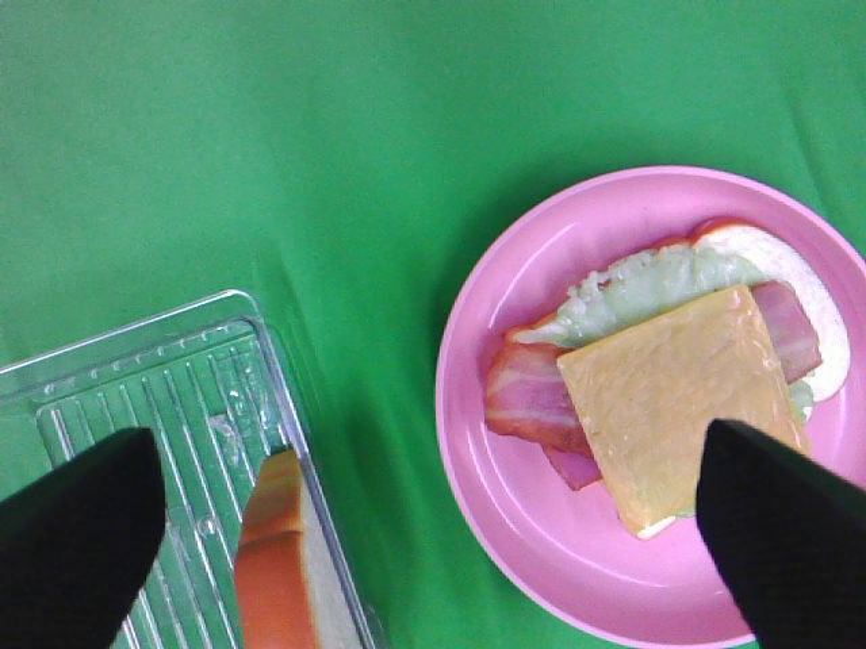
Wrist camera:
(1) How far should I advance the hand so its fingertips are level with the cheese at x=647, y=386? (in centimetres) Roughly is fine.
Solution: 15 centimetres
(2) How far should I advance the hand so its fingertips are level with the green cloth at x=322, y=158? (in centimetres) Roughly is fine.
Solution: 22 centimetres
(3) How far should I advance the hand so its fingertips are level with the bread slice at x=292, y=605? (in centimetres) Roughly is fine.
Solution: 4 centimetres
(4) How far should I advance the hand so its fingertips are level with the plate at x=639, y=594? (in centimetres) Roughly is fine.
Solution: 13 centimetres
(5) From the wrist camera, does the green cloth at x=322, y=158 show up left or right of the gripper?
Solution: Left
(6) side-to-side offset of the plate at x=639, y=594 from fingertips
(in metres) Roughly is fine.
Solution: Right 0.10 metres
